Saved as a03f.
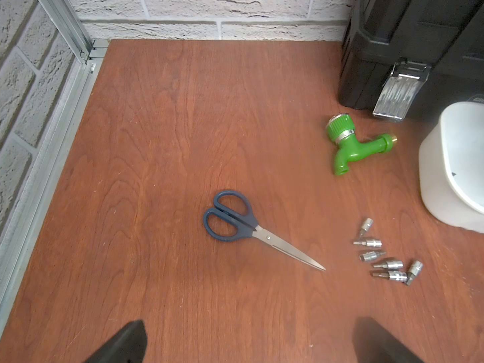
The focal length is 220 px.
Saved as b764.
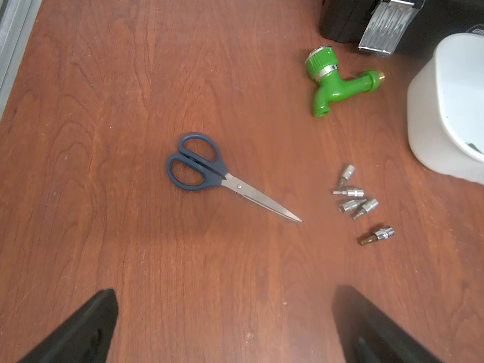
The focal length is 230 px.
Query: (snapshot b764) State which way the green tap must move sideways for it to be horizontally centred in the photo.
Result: left
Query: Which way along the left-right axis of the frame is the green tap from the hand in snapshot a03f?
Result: right
